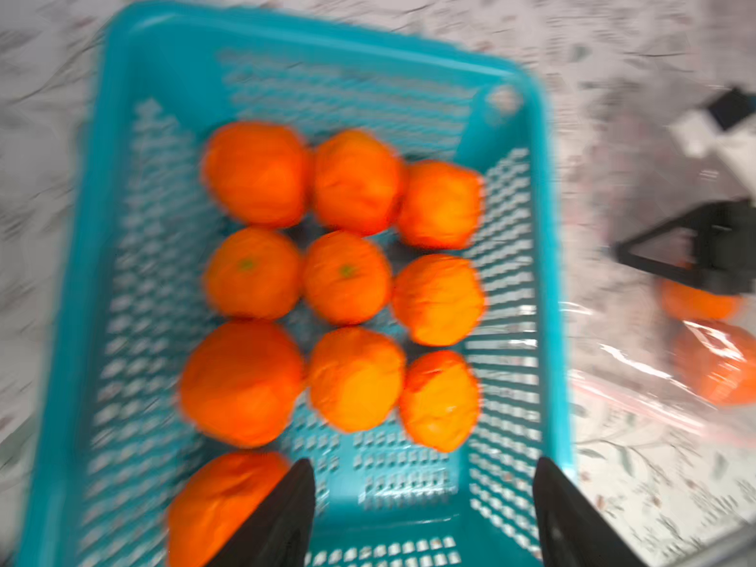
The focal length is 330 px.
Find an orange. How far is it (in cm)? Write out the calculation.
Position in the image: (346, 270)
Edges: (304, 277), (391, 277)
Apparent span = 391 − 304 = 87 px
Real span ≈ 6.1 cm
Depth = focal length × real span ÷ apparent span = 330 × 6.1 ÷ 87 = 23.1 cm
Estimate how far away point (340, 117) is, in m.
0.24
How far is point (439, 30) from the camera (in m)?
0.34
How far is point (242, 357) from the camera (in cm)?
19.4
